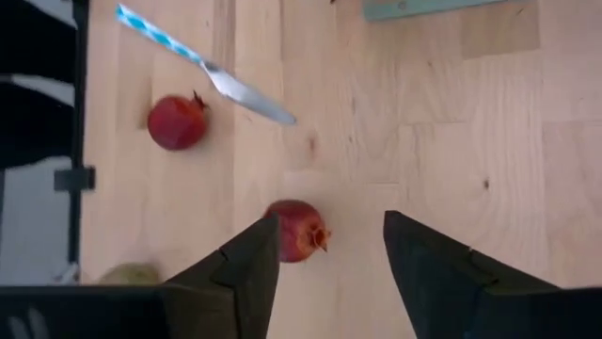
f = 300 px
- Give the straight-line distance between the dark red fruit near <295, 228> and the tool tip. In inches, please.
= 4.0
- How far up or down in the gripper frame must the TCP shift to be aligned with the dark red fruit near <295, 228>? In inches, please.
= down 2.1
